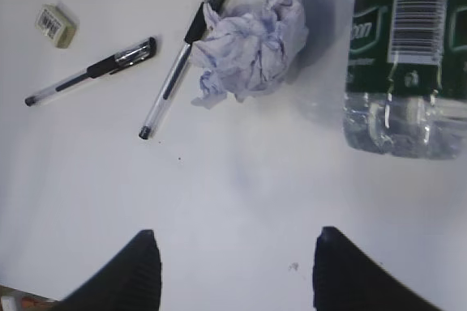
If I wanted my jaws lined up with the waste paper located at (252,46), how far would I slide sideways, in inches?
0.5in right
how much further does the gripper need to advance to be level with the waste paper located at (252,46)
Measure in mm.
About 122mm
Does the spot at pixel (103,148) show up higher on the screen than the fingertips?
Yes
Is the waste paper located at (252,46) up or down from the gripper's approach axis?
Up
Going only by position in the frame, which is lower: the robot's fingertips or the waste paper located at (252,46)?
The robot's fingertips
